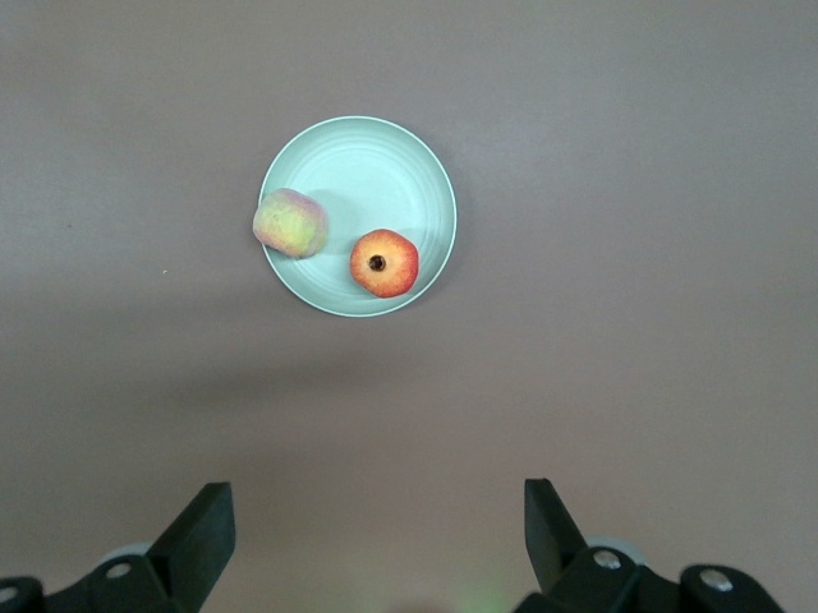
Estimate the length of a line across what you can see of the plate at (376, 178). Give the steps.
Actual size: about 22.2 cm
Edge pixels: (357, 116), (357, 316)
Size in the image = 316 - 116 = 200 px
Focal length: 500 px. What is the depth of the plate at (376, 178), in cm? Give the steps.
Depth = focal length * actual size / size in the image = 500 * 22.2 / 200 = 55.5 cm
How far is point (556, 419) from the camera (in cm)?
62.9
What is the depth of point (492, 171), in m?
0.571
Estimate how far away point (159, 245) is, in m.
0.579
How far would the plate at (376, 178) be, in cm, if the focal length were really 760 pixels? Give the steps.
Depth = focal length * actual size / size in the image = 760 * 22.2 / 200 = 84.4 cm
